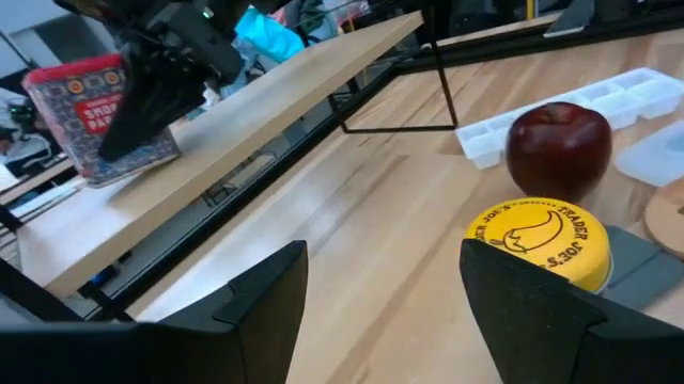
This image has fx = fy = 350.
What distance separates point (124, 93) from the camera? Around 0.246 metres
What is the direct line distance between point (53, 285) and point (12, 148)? Around 3.760 metres
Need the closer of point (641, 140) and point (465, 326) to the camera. Point (465, 326)
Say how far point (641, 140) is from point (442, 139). Around 0.201 metres
